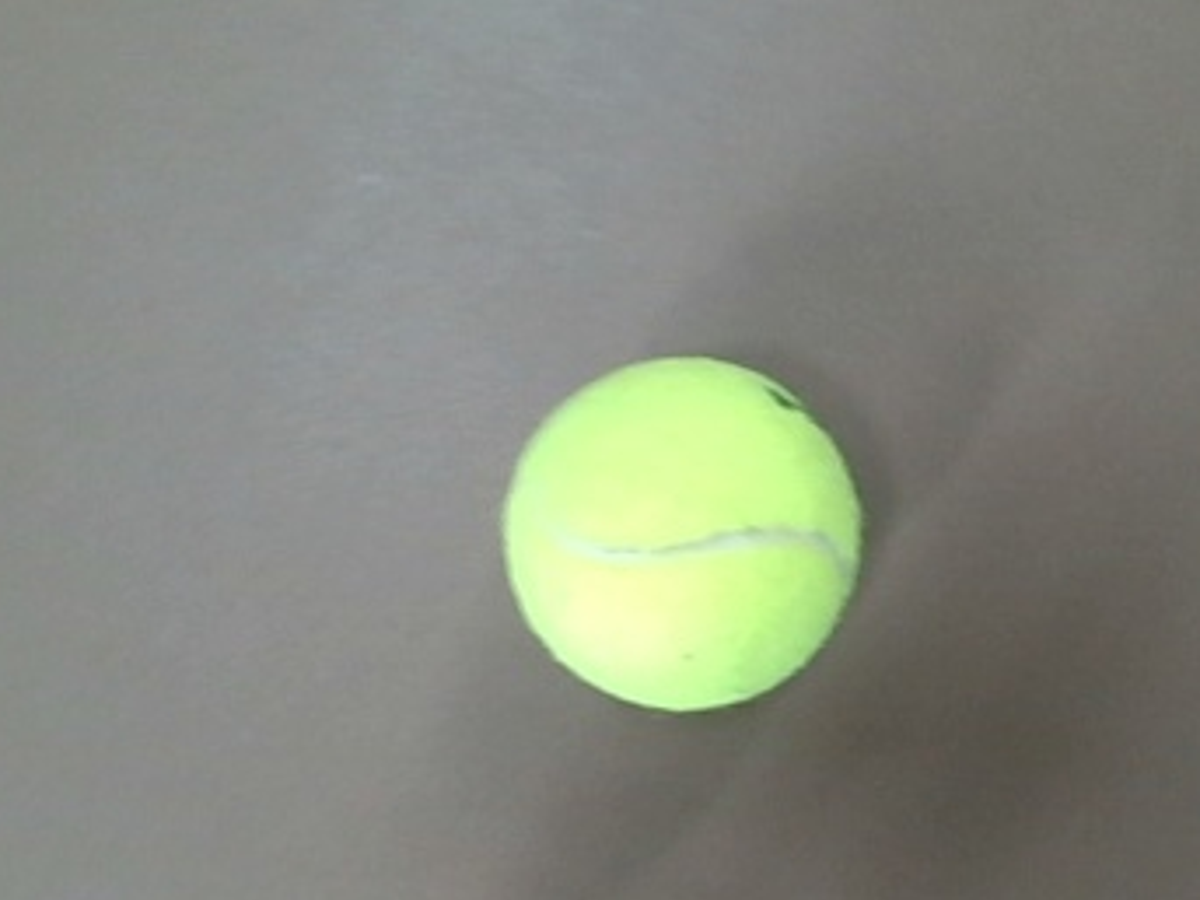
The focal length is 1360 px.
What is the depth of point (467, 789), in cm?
28.6
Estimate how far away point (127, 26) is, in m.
0.257
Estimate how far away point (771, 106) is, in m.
0.261
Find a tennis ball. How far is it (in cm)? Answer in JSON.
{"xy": [683, 523], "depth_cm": 22.4}
